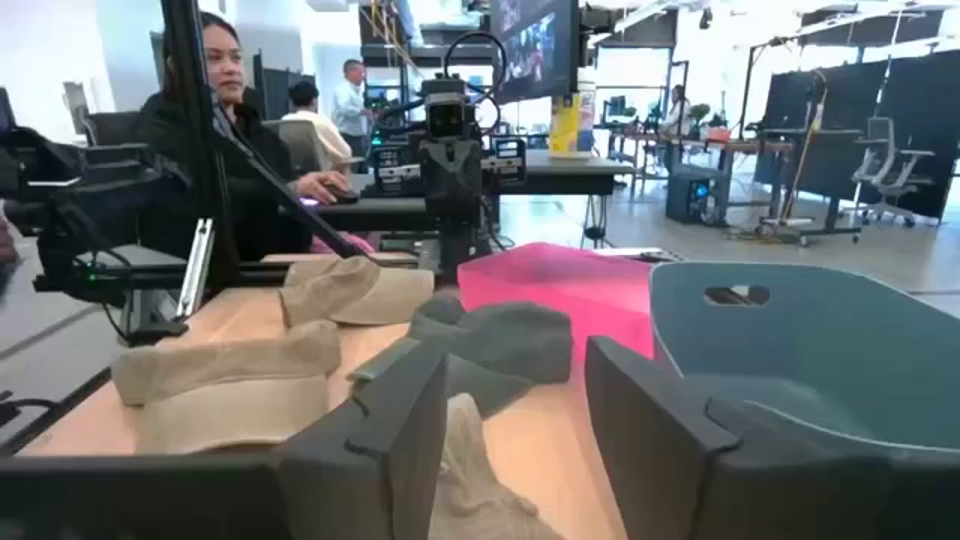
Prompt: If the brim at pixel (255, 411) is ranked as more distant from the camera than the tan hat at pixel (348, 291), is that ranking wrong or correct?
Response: wrong

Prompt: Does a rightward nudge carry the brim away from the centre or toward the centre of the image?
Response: toward the centre

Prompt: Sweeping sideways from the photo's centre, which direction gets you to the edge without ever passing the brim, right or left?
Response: right

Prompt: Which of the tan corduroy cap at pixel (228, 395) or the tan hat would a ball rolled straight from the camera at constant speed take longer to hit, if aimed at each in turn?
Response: the tan hat

